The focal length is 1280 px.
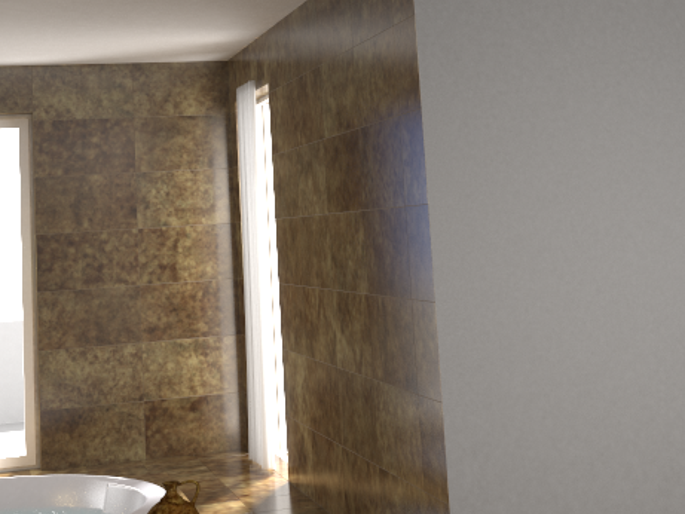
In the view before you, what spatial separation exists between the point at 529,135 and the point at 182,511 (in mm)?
2020

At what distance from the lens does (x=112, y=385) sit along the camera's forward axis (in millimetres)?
8293

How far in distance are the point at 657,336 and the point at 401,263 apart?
102 cm

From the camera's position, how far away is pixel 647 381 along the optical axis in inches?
199

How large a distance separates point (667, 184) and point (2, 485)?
12.2ft

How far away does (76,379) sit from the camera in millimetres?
8234

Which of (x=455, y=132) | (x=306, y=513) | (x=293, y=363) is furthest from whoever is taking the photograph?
(x=293, y=363)

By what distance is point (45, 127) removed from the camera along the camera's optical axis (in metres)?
8.16

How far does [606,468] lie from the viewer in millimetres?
4999

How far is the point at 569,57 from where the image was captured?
4.96 metres

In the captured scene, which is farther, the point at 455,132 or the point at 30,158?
the point at 30,158

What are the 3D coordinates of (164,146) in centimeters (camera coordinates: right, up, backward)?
(-116, 72, -836)

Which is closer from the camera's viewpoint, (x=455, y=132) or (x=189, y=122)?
(x=455, y=132)

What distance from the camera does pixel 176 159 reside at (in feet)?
27.5

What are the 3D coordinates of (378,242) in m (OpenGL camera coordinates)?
(0.15, 0.07, -5.45)

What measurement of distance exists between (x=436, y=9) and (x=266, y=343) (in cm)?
325

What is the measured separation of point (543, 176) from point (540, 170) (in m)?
0.03

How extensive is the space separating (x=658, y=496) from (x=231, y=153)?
4.22m

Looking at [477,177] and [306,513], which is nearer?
[477,177]

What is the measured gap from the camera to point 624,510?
198 inches

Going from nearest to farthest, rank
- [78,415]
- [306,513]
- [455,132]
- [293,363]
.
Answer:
[455,132] < [306,513] < [293,363] < [78,415]

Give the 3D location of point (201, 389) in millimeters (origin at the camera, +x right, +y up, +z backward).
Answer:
(-897, -818, -8444)

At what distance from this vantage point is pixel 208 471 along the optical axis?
7.82 m
